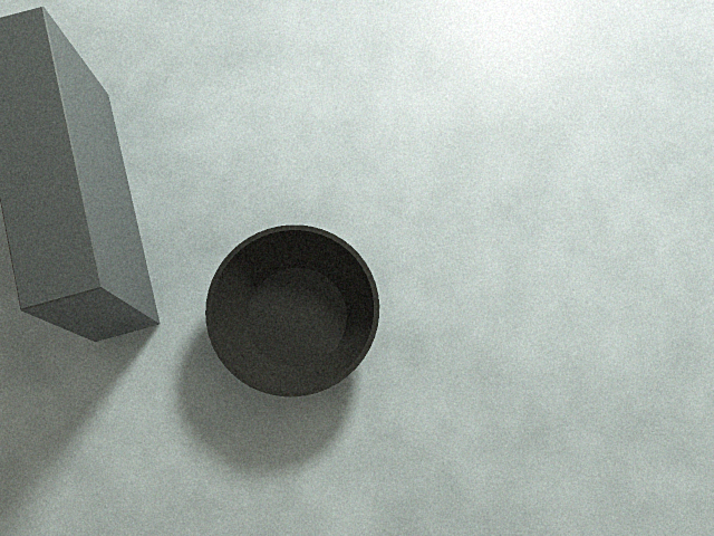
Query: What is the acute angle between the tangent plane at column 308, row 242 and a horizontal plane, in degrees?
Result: 60 degrees
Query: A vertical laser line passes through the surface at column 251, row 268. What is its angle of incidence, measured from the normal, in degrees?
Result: 55 degrees
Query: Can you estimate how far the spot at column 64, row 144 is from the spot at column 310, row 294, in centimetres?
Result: 18 centimeters
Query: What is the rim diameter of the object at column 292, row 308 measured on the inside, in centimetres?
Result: 10 centimeters
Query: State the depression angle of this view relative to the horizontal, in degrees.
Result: 77 degrees
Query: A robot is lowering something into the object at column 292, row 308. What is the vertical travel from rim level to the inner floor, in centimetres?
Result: 3 centimeters
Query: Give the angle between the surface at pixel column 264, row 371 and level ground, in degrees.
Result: 55 degrees
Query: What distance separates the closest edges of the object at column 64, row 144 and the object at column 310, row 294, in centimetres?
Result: 4 centimeters
